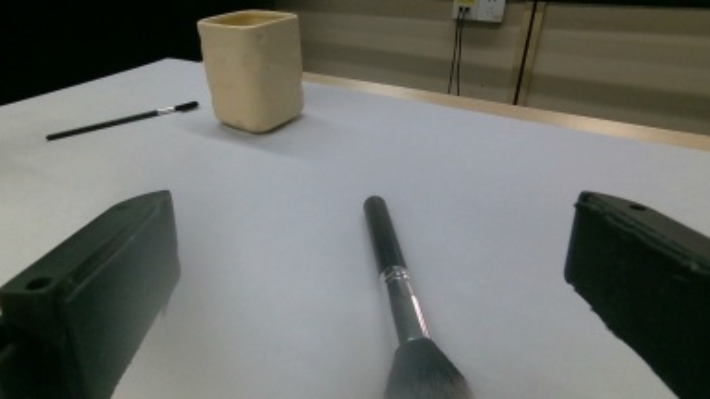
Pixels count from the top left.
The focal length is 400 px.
Width-wise, the cup located at (x=249, y=39) comes in at 4 inches.
The distance from the camera to the makeup brush located at (x=426, y=377) is 6 inches.
From the lens, the cup located at (x=249, y=39) is about 14 inches away.
